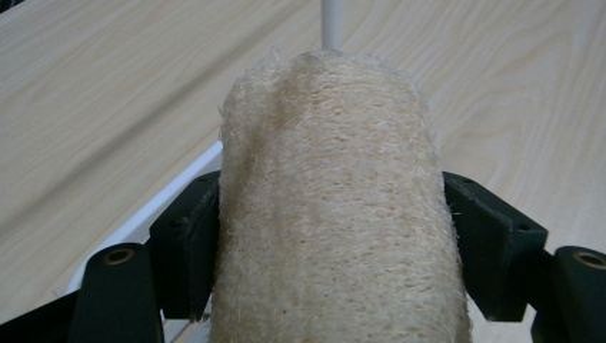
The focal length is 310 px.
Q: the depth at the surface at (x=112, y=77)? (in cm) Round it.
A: I'd say 21 centimetres.
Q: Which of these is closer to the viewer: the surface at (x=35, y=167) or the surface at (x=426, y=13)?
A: It's the surface at (x=35, y=167).
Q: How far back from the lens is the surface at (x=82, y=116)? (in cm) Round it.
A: Its depth is about 20 centimetres.
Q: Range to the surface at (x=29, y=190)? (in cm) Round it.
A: Close to 18 centimetres.
